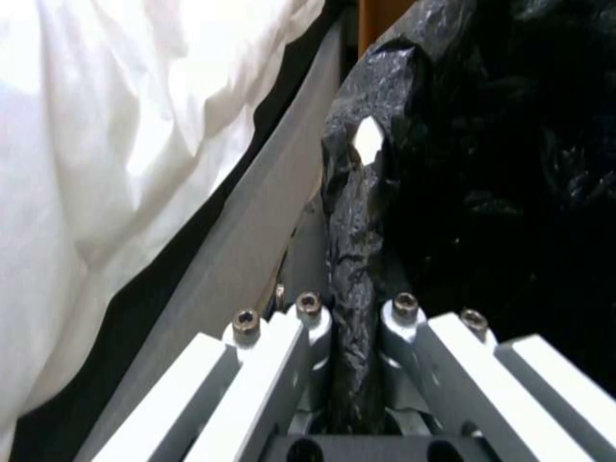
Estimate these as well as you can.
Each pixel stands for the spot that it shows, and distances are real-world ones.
As the crow flies, the spot at pixel (175,117) to the spot at pixel (480,52) is 253 millimetres.
The depth of the spot at pixel (480,52) is 152 millimetres.
Between the spot at pixel (51,322) and the spot at pixel (175,117), the more distant from the lens is the spot at pixel (175,117).
The spot at pixel (83,408) sits deeper in the scene than the spot at pixel (111,126), by 71 millimetres.
